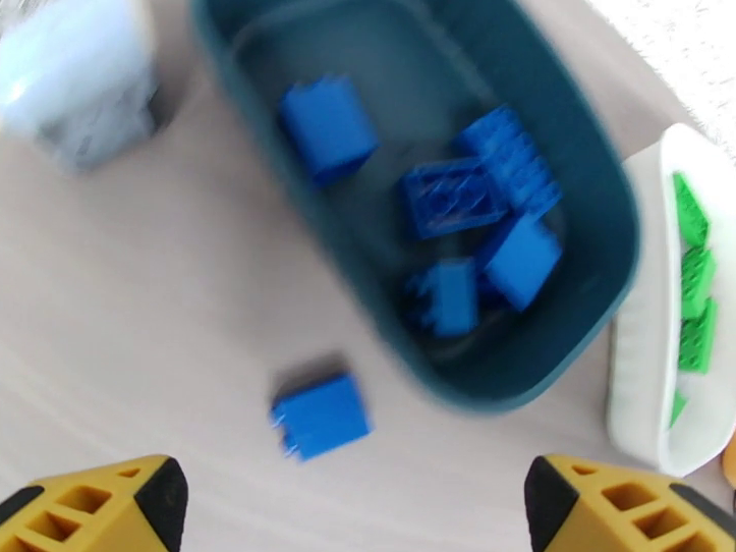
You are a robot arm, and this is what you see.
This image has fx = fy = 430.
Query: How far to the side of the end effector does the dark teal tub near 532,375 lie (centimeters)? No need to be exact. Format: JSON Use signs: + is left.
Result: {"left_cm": -8}
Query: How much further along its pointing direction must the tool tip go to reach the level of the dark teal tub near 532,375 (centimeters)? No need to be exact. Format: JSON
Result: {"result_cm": 8}
